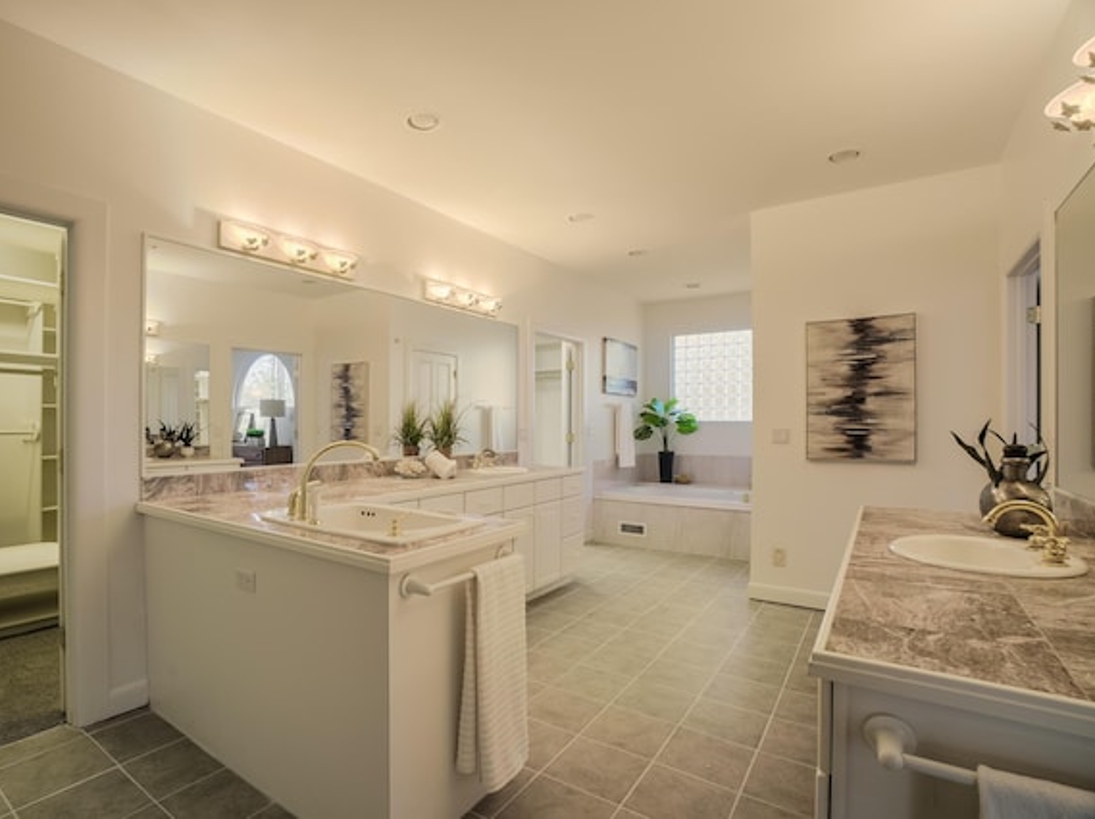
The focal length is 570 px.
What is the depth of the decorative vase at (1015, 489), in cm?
184.6
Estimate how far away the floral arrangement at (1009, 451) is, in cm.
193.0
